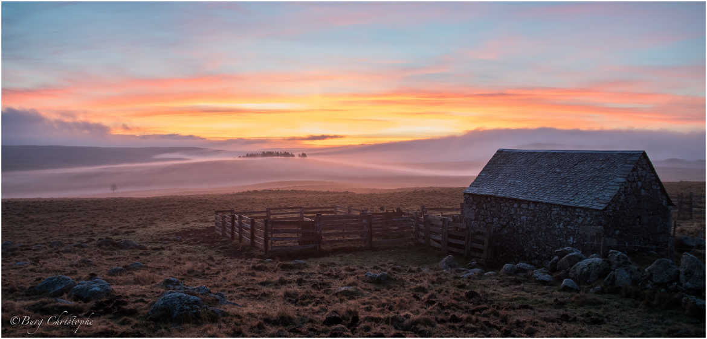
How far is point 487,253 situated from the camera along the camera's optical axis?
773 inches

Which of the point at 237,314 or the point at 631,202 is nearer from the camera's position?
the point at 237,314

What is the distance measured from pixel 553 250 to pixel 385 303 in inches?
363

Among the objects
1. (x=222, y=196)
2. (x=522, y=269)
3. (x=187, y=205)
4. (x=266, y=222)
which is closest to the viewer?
(x=522, y=269)

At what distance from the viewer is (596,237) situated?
685 inches

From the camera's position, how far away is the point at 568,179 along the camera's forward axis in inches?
789

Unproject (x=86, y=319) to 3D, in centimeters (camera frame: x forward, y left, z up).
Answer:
(1067, 603, -341)

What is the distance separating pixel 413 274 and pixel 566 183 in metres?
7.86

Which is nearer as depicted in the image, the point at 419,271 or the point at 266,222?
the point at 419,271

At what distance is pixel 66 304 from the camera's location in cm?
1150

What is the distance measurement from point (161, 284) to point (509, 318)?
1016 cm

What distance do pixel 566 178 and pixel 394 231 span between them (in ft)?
27.5

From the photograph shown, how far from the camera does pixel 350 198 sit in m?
49.5

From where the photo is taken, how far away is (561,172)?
20906mm

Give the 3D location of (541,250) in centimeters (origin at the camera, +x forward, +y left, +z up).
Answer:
(1928, -769, -332)

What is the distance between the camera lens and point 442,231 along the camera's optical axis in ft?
70.5

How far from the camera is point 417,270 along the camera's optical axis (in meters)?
17.9

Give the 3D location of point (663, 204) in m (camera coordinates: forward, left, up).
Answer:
(19.39, -12.72, -1.45)

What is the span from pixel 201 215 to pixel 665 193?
101ft

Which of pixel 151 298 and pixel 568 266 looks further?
pixel 568 266

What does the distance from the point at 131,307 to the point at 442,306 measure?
25.7ft

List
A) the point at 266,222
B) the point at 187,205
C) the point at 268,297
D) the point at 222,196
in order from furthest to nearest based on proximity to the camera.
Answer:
1. the point at 222,196
2. the point at 187,205
3. the point at 266,222
4. the point at 268,297

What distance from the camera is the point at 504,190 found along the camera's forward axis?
71.0 feet
